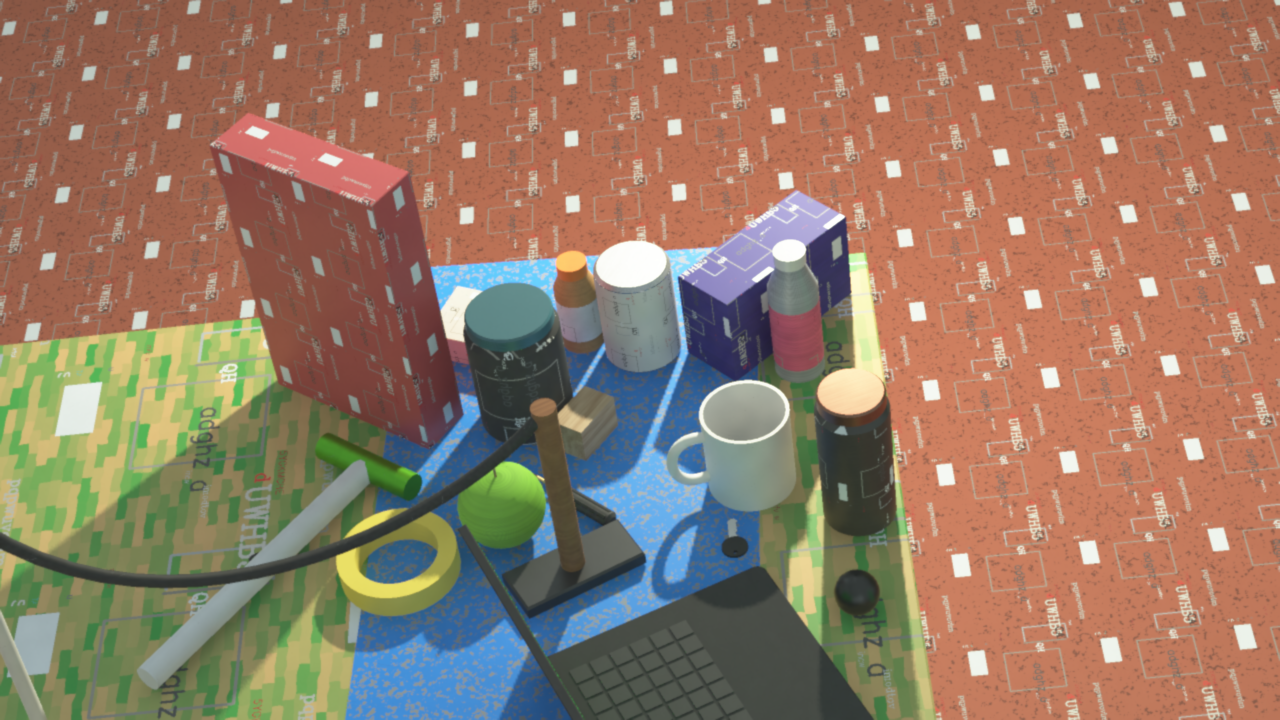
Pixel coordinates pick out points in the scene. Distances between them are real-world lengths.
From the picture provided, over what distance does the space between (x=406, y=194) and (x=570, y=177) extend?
1.60 metres

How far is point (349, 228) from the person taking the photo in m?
2.22

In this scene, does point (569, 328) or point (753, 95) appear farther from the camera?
point (753, 95)

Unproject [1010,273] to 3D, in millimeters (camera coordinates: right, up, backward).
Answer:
(521, 122, -3537)

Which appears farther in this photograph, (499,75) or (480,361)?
(499,75)

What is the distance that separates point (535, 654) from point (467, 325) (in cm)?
46.9

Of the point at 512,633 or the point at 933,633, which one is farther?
the point at 933,633

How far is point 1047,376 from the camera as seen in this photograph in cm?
337.7

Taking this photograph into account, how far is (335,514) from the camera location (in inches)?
91.08

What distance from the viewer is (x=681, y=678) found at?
83.53 inches

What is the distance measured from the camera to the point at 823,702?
208.5cm

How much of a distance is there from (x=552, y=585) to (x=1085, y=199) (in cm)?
165.2

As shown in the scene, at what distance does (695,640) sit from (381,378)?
0.41m

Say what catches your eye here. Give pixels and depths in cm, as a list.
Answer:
- hammer (285, 545): 227.4 cm
- jar (515, 355): 228.5 cm

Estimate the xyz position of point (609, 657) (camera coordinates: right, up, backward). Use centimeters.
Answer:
(-2.6, -25.4, -214.8)

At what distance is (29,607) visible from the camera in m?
2.29

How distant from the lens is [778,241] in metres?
2.39

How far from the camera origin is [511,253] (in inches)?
145.41
